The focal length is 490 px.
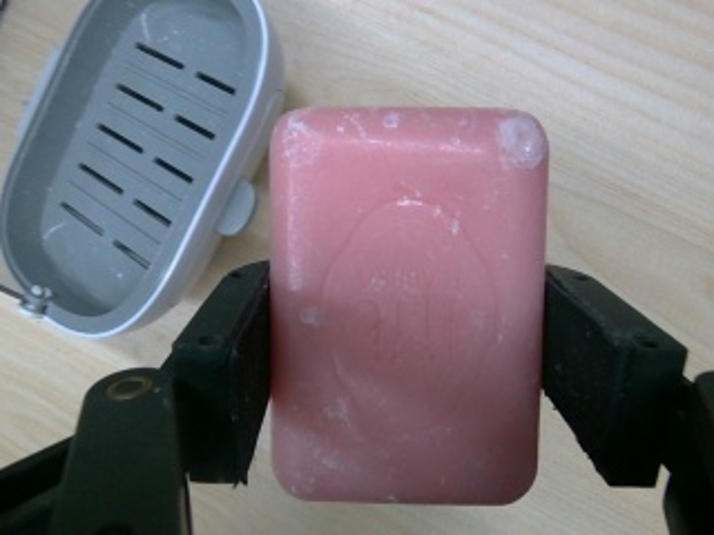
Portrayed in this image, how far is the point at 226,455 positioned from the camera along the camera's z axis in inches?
2.90

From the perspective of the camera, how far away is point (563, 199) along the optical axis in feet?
0.641

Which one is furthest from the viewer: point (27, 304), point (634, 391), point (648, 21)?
point (648, 21)

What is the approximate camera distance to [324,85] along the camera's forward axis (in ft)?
0.660

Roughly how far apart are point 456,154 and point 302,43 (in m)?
0.147

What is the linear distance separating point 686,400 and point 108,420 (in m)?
0.079

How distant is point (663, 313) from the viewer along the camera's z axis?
7.65 inches

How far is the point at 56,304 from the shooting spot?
16.7 centimetres

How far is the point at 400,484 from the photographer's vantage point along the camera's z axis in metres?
0.086

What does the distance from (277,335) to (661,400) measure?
6.1 cm

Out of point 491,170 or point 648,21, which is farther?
point 648,21

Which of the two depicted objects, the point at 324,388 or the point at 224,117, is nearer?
the point at 324,388

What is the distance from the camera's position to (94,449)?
0.185 ft

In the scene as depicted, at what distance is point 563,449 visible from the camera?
7.90 inches

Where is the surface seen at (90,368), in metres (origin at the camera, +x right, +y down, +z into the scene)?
(-0.120, 0.046, 0.217)

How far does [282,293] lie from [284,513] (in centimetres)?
16.6

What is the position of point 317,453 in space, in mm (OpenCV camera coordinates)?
(-7, 33, 86)

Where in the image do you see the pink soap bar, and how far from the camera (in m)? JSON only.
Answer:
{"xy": [407, 299], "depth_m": 0.083}
